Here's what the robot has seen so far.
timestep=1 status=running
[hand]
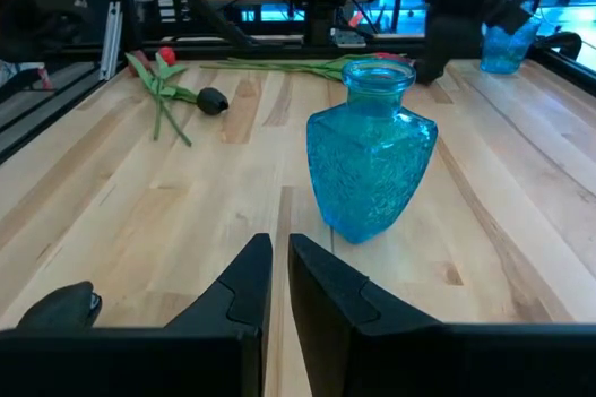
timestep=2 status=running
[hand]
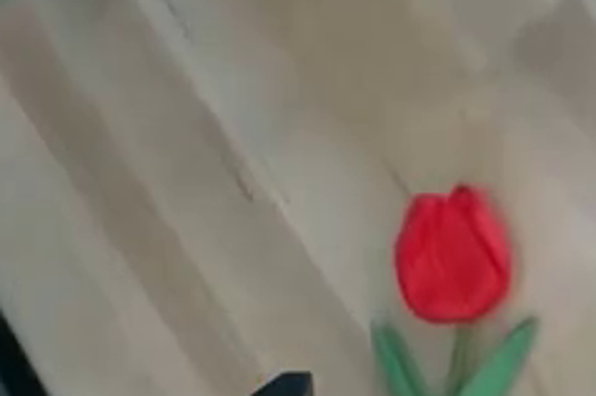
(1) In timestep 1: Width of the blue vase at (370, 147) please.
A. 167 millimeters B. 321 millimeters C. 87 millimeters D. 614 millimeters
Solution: C
